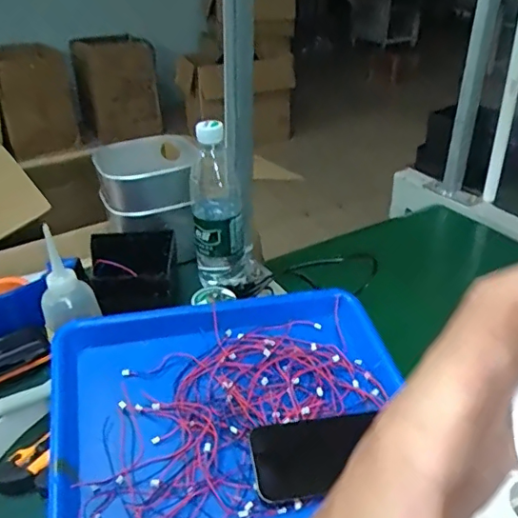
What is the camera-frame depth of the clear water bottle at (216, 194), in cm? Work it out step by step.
Edge pixels: (205, 121), (227, 287)
Actual size across the line of sight ~ 21.9 cm
Size in pixels = sqrt((227 - 205)**2 + (287 - 121)**2) = 167 px
Focal length ~ 540 px
Distance from the camera = focal length * actual size / size in pixels = 540 * 21.9 / 167 = 70.8 cm
